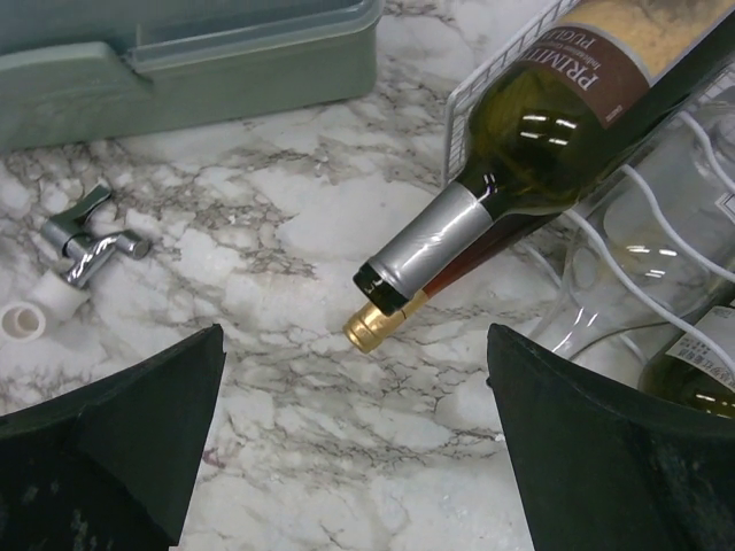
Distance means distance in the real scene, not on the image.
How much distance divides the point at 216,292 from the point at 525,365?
0.320 m

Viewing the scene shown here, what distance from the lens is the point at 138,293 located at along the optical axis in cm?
39.0

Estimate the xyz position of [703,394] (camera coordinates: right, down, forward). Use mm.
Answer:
(200, 70, 268)

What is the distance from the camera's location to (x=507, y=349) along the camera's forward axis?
126mm

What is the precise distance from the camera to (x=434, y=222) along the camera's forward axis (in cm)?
20.9

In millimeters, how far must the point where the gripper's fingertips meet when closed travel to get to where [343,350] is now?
219

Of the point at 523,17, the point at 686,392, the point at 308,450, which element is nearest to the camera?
the point at 686,392

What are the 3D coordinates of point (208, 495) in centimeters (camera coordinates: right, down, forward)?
(-13.2, 17.5, 36.1)

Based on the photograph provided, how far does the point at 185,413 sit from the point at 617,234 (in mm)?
273

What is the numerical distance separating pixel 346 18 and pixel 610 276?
22.8 cm

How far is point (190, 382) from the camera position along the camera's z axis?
4.82 inches

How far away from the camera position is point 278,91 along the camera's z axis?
13.89 inches

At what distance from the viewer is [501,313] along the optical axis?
353 mm

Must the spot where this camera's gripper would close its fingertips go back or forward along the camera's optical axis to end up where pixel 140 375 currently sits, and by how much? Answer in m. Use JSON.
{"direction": "back", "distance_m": 0.047}

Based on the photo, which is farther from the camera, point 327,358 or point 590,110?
point 327,358

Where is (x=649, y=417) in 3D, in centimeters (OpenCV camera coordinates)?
(4.5, 2.2, 7.1)

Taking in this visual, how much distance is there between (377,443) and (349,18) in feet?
0.983

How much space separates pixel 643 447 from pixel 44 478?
90mm

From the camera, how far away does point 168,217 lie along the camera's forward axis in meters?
0.396

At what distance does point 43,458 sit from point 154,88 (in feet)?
1.034

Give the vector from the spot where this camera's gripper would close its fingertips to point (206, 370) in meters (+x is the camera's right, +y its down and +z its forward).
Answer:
(-0.043, 0.008, -0.015)

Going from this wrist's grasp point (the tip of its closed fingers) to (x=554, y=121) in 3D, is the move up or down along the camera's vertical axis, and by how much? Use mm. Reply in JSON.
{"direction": "up", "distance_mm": 87}

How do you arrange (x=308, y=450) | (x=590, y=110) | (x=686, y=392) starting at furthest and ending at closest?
(x=308, y=450) > (x=686, y=392) > (x=590, y=110)

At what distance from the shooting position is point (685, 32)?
0.601 ft

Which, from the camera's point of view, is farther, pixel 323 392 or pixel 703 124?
pixel 323 392

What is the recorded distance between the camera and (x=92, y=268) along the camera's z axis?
1.249 ft

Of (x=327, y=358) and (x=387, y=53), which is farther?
(x=387, y=53)
